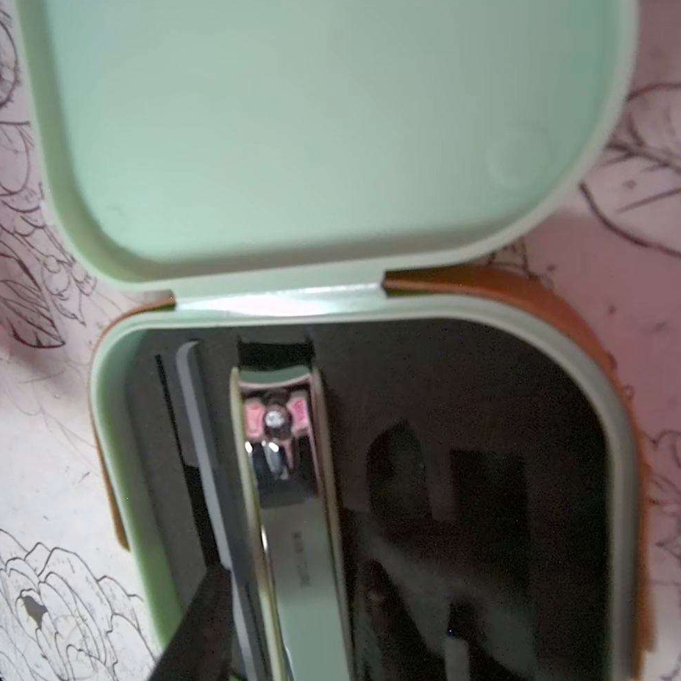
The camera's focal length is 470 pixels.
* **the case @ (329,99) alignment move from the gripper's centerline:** right: 0.2 in, then up: 3.3 in
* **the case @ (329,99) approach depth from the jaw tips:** 0.7 in
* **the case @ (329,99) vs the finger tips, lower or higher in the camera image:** higher
